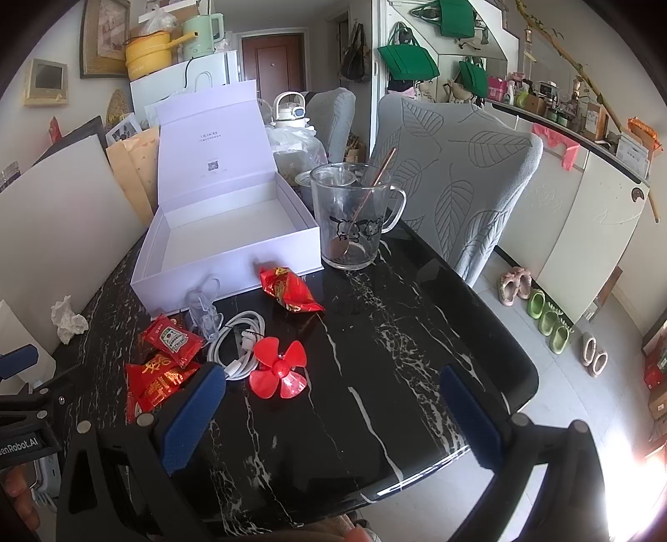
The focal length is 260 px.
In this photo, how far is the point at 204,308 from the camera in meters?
0.232

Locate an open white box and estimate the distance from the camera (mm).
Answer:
(234, 267), 257 mm

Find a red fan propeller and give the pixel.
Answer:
[279, 369]

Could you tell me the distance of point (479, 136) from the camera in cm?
37.7

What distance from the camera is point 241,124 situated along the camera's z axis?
417mm

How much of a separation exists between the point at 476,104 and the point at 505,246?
1528mm

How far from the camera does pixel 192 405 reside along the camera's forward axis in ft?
0.245

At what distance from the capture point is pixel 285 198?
0.396 meters

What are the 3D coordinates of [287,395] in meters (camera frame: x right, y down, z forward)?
(-0.036, 0.087, 0.195)

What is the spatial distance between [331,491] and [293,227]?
336 mm

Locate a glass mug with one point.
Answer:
(354,217)

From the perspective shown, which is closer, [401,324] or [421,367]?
[421,367]

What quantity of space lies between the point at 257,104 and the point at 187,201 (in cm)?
27.0

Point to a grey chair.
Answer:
[455,179]

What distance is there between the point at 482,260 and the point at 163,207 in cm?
58.2

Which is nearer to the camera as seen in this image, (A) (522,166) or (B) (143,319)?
(B) (143,319)

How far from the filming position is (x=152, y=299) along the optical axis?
23.5 cm

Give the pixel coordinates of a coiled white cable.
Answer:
(238, 338)

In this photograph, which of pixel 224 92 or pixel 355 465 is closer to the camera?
pixel 355 465

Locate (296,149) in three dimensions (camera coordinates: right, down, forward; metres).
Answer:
(-0.067, -0.262, 0.428)

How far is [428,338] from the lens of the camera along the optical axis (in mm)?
236

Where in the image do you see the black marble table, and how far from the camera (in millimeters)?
(396, 342), 234 millimeters

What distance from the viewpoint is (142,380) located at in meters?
0.164
